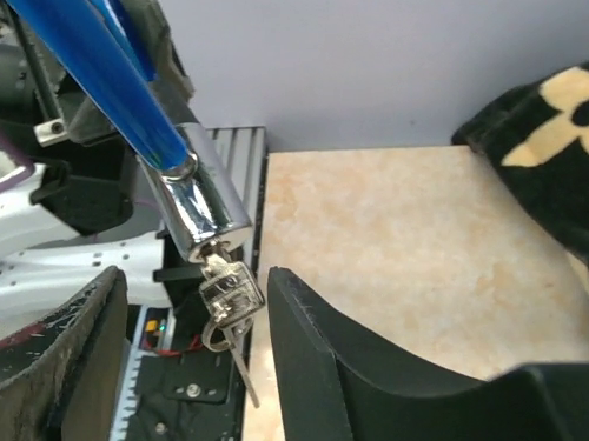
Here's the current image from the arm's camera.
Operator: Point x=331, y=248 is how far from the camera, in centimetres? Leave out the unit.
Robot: 63.7
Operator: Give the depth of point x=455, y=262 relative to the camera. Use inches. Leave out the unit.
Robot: 24.2
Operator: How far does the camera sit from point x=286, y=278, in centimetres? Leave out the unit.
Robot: 13.1
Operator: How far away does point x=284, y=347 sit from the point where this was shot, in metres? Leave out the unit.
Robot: 0.117
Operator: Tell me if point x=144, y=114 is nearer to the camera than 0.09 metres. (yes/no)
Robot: no
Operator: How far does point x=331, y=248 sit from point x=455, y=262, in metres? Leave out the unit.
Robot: 0.139
